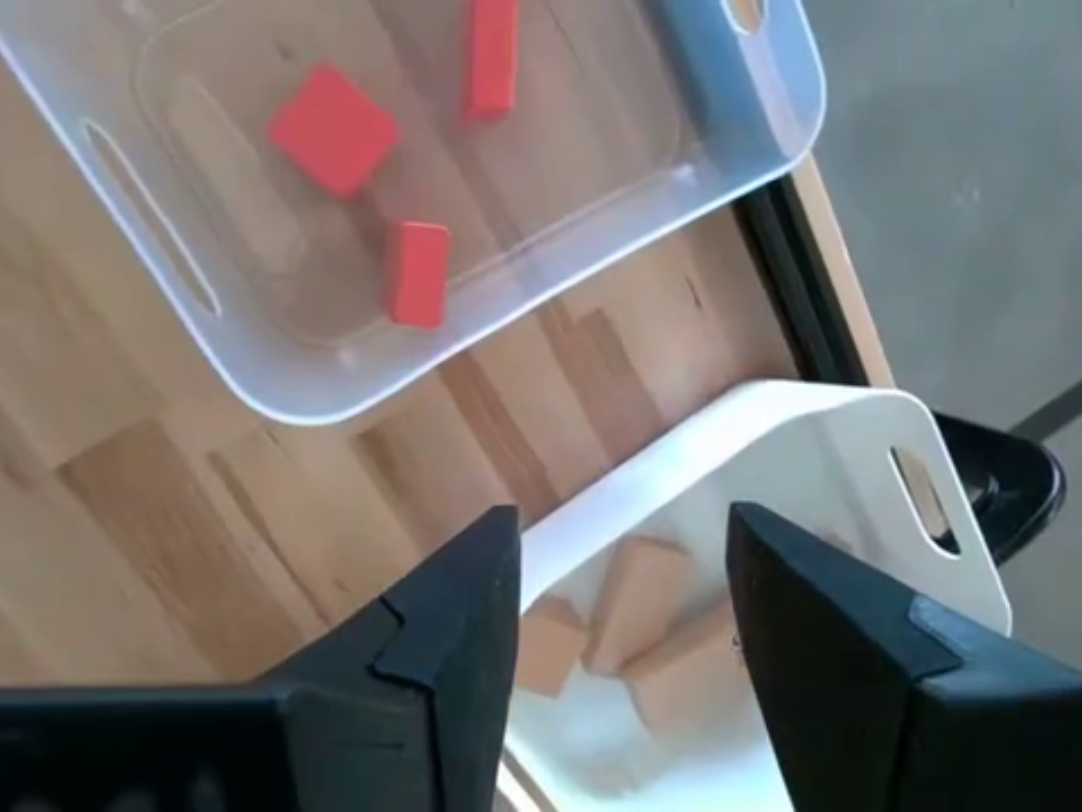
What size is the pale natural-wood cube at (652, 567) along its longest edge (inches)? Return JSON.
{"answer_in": 2.5}
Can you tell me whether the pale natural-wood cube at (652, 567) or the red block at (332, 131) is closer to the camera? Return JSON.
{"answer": "red block"}
